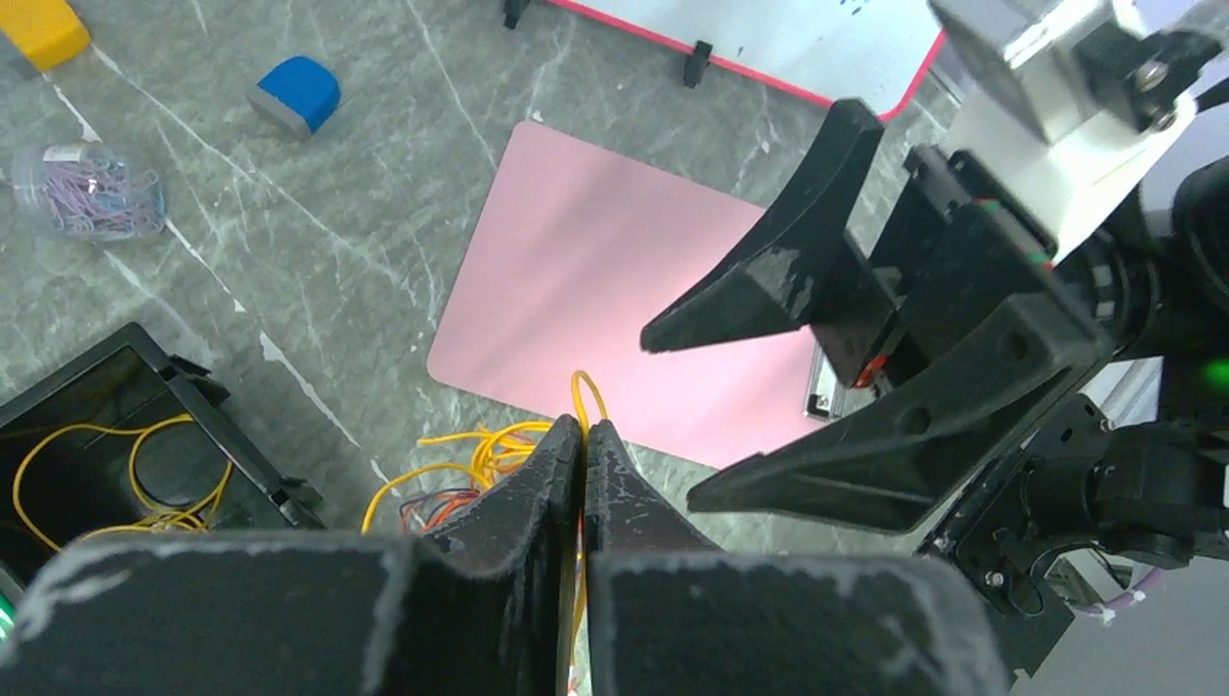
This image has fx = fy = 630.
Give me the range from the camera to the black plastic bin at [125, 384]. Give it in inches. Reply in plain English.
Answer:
The distance between the lens and the black plastic bin at [125, 384] is 14.1 inches.
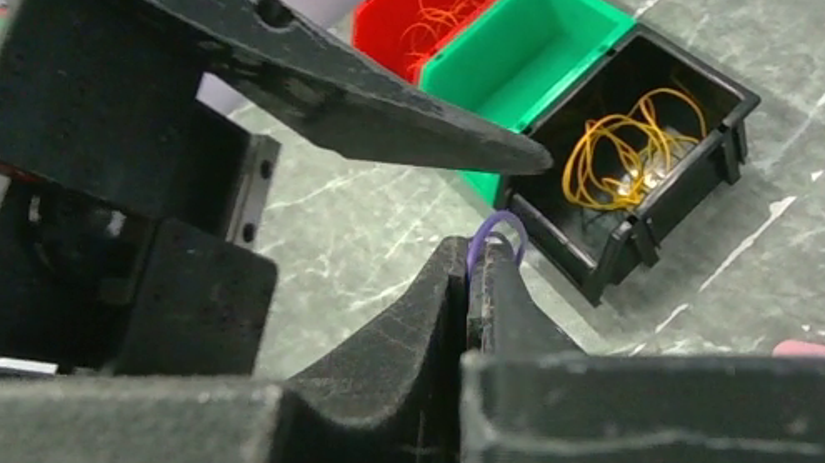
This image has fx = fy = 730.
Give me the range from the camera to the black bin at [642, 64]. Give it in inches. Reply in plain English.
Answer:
The distance between the lens and the black bin at [642, 64] is 22.5 inches.
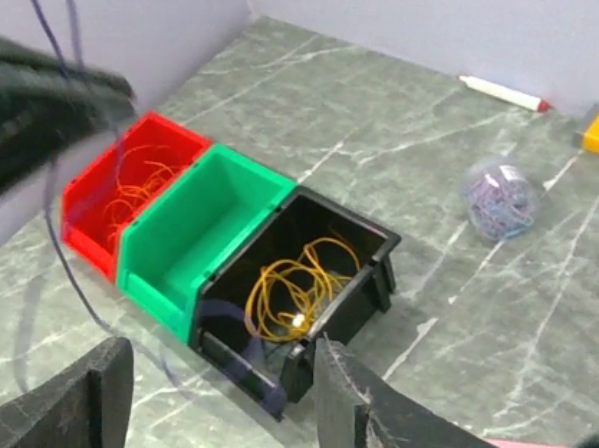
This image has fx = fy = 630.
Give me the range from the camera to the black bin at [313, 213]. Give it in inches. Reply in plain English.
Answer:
The distance between the lens and the black bin at [313, 213] is 23.1 inches.
